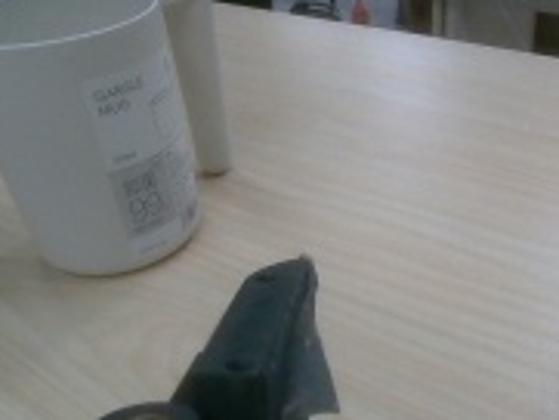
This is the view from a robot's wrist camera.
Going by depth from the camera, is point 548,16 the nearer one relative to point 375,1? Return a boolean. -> true
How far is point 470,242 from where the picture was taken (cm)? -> 27.5 centimeters.
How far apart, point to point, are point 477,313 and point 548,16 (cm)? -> 210.5 centimeters or so.
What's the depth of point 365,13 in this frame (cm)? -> Somewhere near 231.8 centimeters.
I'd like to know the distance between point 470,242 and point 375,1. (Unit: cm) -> I'd say 226.6 centimeters.
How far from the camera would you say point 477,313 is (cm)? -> Point 477,313 sits about 23.7 centimeters away.
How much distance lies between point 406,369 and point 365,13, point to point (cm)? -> ~223.4 centimeters
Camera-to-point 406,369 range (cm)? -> It's 21.8 centimeters away.
